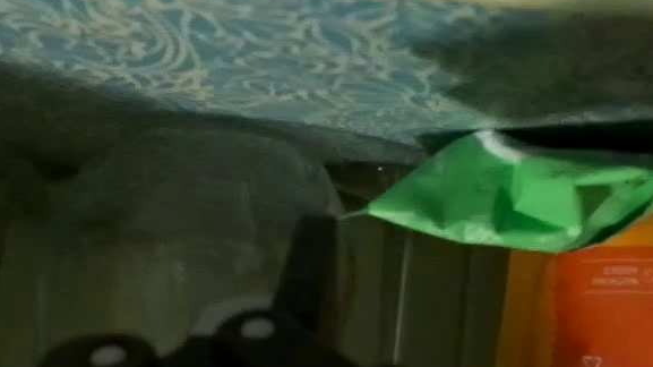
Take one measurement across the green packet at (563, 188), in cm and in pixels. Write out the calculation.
Real size ≈ 2.4 cm
Opposite edges: (557, 251), (568, 151)
Apparent size = sqrt((568 - 557)^2 + (251 - 151)^2) = 101 px
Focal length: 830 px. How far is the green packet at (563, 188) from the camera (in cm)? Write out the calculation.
Depth = focal length * real size / apparent size = 830 * 2.4 / 101 = 19.7 cm
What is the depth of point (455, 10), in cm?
13.0
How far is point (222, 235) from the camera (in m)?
0.233
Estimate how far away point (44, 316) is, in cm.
24.3
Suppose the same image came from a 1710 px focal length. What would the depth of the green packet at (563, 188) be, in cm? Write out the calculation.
Depth = focal length * real size / apparent size = 1710 * 2.4 / 101 = 40.6 cm
